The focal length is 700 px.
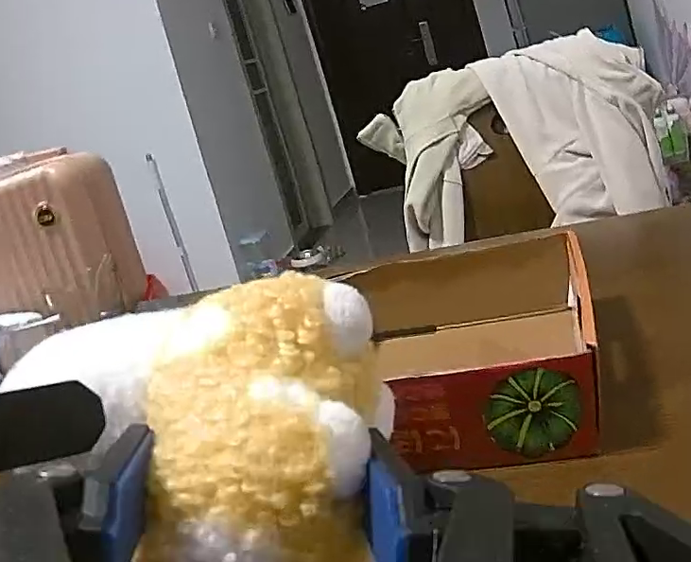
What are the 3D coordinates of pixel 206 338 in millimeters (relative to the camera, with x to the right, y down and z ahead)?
(-28, 12, 141)

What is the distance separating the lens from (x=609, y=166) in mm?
1213

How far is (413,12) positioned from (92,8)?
2540 millimetres

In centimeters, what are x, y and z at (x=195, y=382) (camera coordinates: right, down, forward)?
(-2.9, 2.0, 13.2)

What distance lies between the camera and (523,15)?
299.5 centimetres

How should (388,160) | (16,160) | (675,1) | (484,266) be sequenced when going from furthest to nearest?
(388,160)
(675,1)
(16,160)
(484,266)

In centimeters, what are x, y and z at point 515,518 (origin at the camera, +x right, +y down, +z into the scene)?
(2.4, 3.2, 9.1)

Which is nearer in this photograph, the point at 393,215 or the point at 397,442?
the point at 397,442

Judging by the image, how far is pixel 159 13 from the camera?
9.379ft

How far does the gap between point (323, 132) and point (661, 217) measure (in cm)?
429.4

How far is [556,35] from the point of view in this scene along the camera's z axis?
9.813ft

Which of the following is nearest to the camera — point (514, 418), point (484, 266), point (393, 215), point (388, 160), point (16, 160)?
point (514, 418)

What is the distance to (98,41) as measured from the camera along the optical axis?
293.3 centimetres

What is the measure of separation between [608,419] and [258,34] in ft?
13.752

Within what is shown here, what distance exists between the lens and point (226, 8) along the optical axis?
12.187ft

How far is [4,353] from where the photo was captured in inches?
27.47

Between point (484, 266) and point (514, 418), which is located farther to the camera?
point (484, 266)

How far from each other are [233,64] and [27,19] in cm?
111.7

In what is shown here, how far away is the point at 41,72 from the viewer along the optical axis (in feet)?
9.935

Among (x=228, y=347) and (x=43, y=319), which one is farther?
(x=43, y=319)

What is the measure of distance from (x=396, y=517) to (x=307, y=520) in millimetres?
21

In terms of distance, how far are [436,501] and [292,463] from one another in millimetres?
27

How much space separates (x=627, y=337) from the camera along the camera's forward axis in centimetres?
52.0
